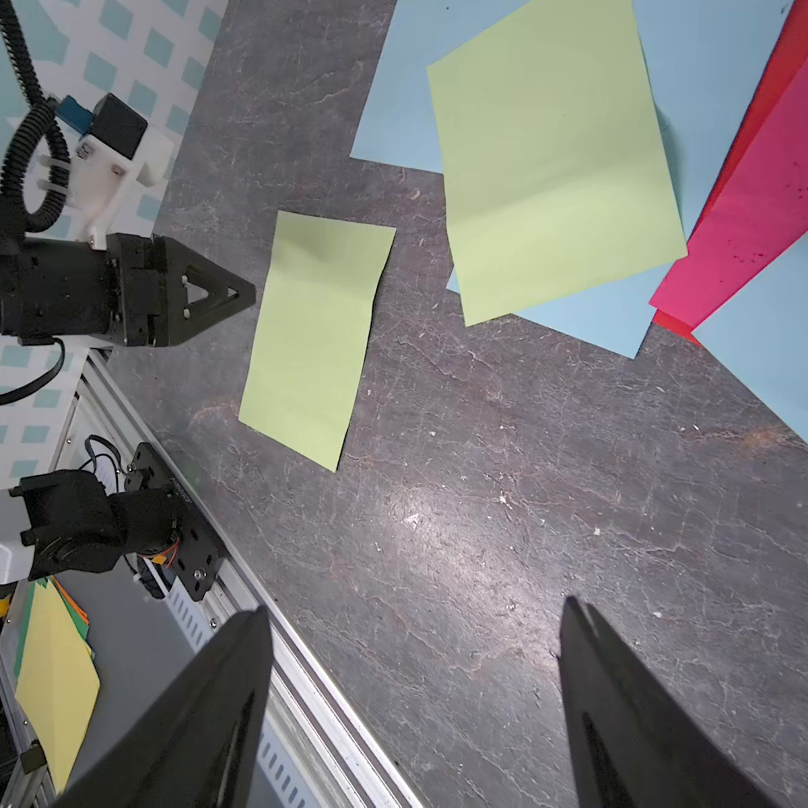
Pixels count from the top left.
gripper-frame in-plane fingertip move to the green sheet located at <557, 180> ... right by 0.105 meters, up by 0.069 meters
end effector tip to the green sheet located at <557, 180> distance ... 0.312 meters
